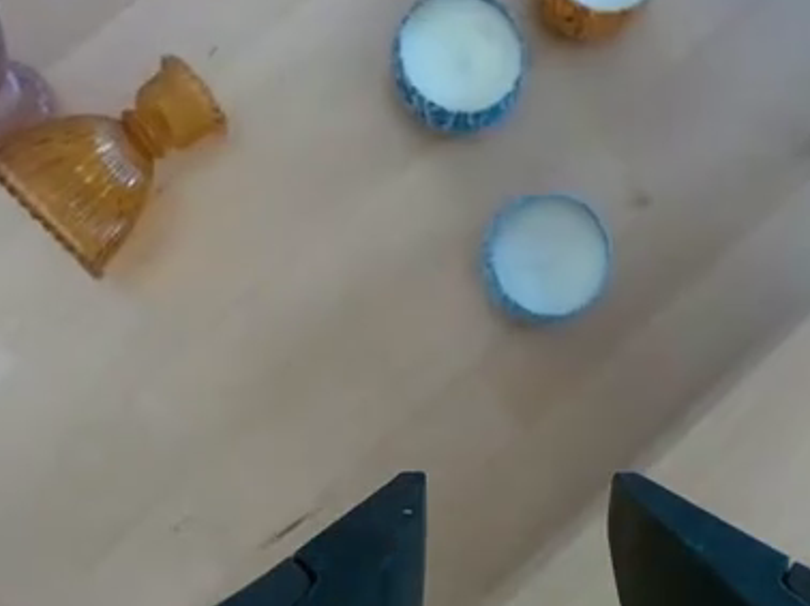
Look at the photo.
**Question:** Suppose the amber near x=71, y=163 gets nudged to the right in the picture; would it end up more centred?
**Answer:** yes

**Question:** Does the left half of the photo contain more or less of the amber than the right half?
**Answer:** more

